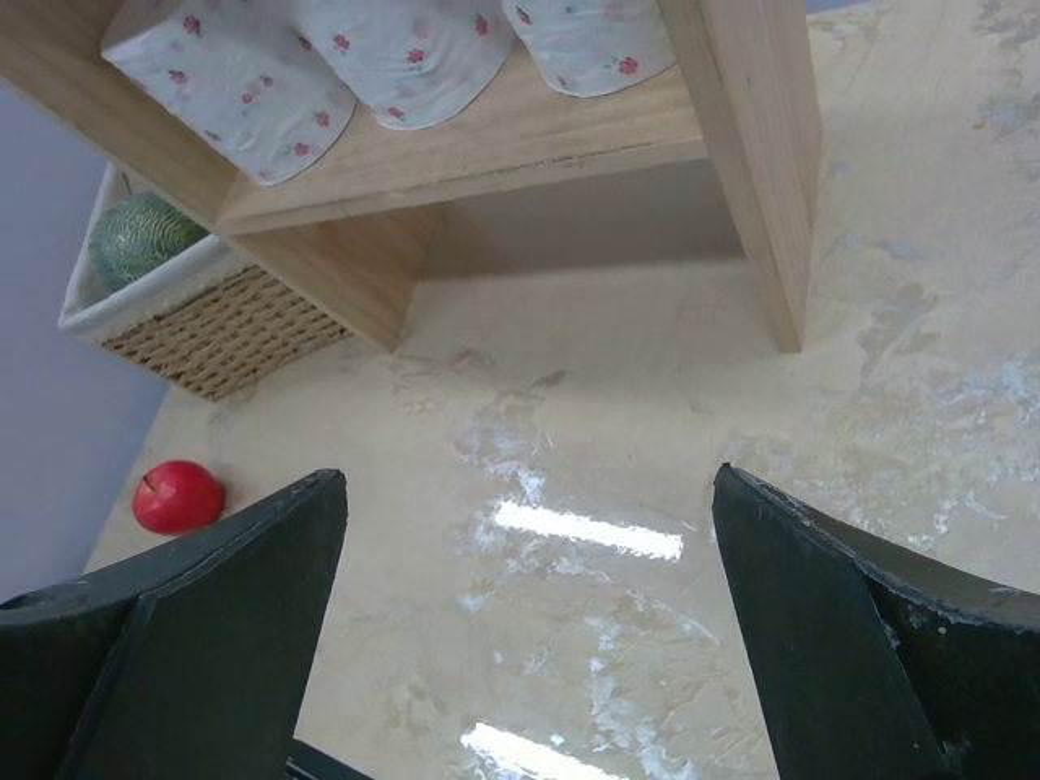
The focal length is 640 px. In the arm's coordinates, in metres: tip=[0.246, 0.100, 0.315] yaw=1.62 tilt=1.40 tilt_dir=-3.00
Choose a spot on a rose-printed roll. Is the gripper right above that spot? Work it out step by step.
Rose-printed roll: pixel (233, 72)
Spot straight below the gripper: (769, 641)
Error right in the image ~ -0.205 m
Error up in the image ~ 0.298 m
Image right, in the arm's axes = (cos(yaw), sin(yaw)) = (cos(1.62), sin(1.62)) = (-0.049, 0.999)
Image up, in the arm's axes = (-sin(yaw), cos(yaw)) = (-0.999, -0.049)
Move = error right * image right + error up * image up = -0.205 * (-0.049, 0.999) + 0.298 * (-0.999, -0.049) = (-0.288, -0.219) m
Goal = tip + move = (0.246, 0.100) + (-0.288, -0.219) = (-0.042, -0.119) m
Distance to move = sqrt((-0.288)**2 + (-0.219)**2) = 0.362 m
Lined up (within 0.02 m)? 0.362 >= 0.02, so no
